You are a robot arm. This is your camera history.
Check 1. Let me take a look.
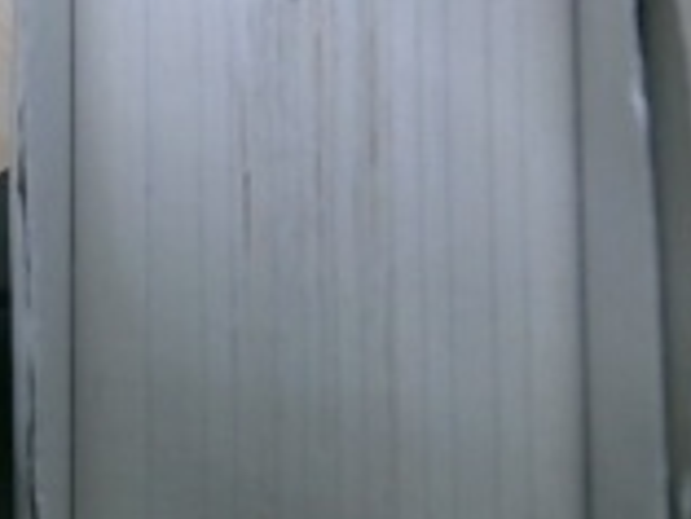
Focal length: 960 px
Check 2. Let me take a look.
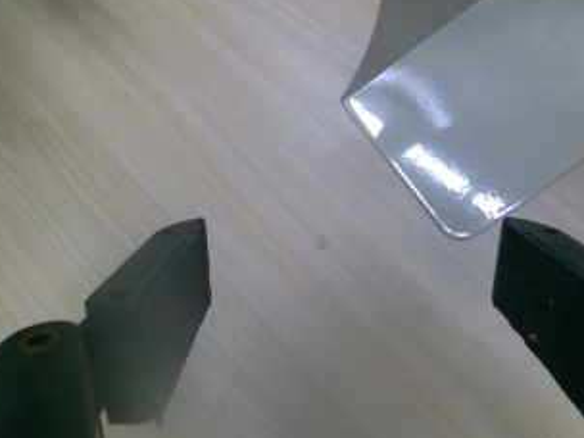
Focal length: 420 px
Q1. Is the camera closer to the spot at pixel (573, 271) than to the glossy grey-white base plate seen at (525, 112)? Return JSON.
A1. {"result": true}

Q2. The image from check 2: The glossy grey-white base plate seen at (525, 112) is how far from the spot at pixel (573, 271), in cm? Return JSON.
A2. {"result_cm": 12.5}

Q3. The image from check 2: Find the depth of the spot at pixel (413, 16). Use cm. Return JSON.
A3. {"result_cm": 19.2}

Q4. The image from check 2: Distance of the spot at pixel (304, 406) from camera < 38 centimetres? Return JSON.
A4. {"result": true}

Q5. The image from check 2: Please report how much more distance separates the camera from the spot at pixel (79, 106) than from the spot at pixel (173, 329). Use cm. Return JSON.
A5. {"result_cm": 15.1}

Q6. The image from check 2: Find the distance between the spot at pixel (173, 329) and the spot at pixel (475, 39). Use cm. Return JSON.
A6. {"result_cm": 17.8}

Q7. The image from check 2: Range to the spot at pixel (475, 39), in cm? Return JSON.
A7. {"result_cm": 18.2}

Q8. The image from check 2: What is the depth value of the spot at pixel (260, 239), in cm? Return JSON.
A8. {"result_cm": 19.3}

